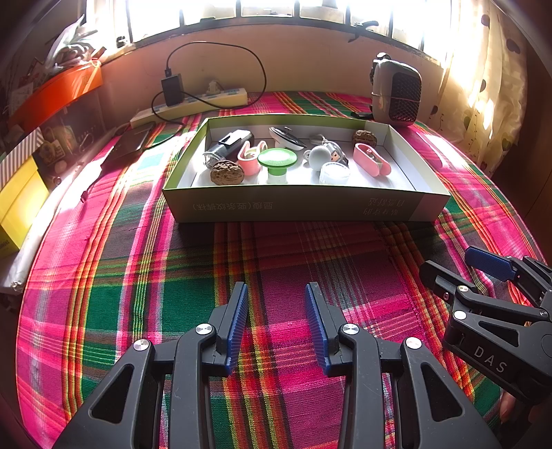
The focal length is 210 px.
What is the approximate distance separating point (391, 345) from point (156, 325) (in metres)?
0.132

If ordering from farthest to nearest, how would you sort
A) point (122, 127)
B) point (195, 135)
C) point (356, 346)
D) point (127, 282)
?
point (122, 127), point (195, 135), point (127, 282), point (356, 346)

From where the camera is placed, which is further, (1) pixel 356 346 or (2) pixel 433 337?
(2) pixel 433 337

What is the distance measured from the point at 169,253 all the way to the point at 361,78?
0.633 meters

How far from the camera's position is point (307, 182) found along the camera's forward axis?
19.7 cm

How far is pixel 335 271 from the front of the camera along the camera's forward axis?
13.8cm

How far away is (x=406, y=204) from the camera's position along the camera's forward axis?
0.149 meters

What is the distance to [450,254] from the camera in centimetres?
14.4

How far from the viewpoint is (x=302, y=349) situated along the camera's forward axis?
10.6cm

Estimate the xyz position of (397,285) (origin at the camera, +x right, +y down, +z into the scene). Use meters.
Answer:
(0.086, 0.036, 0.130)

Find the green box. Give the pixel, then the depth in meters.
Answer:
[297, 203], 0.150 meters

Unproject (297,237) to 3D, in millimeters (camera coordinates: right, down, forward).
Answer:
(16, 2, 156)

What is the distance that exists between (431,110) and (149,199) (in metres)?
0.877

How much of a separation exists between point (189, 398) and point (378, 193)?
15.9 cm

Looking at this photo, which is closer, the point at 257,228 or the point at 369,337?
the point at 369,337

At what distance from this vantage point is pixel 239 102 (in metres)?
0.363

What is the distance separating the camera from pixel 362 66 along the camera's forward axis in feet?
1.369

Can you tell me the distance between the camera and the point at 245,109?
0.351 m
